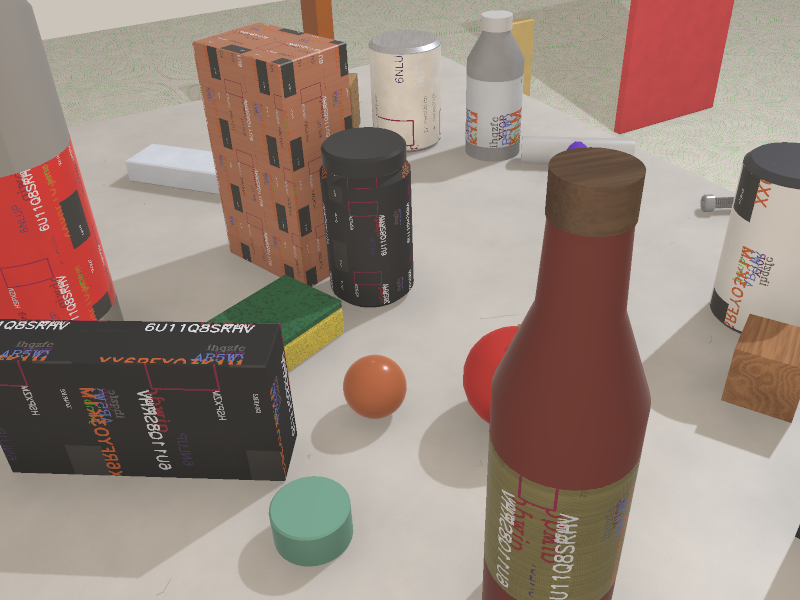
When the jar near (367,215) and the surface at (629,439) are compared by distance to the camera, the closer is the surface at (629,439).
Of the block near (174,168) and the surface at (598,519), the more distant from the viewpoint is the block near (174,168).
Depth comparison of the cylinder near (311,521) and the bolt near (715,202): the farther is the bolt.
